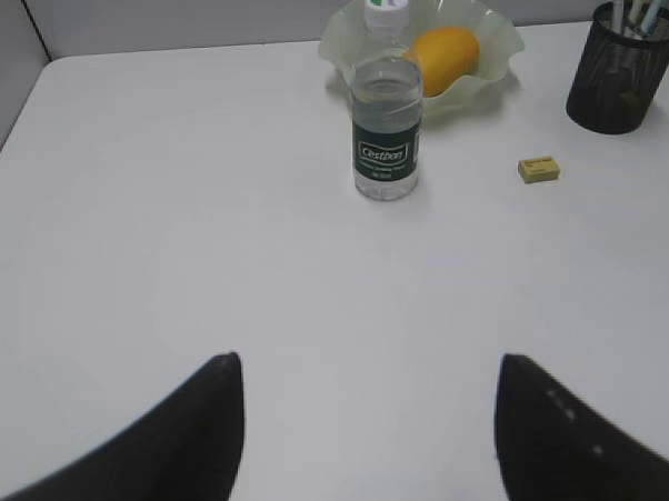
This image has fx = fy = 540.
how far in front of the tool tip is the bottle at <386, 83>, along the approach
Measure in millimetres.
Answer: 322
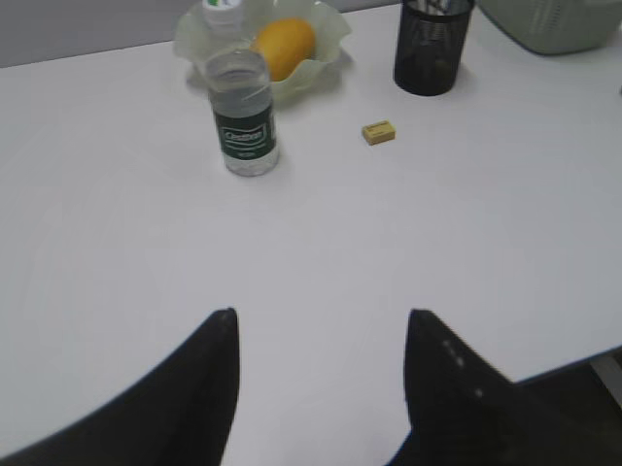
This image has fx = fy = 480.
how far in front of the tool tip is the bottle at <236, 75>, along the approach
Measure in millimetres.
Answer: 315
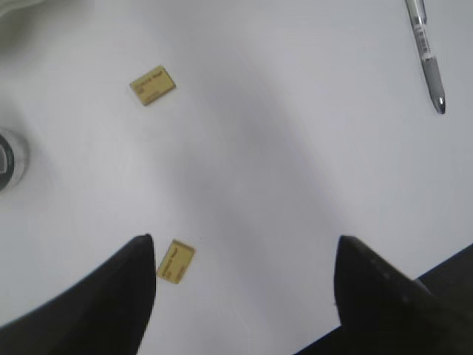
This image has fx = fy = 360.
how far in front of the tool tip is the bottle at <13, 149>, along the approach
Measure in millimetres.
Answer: 167
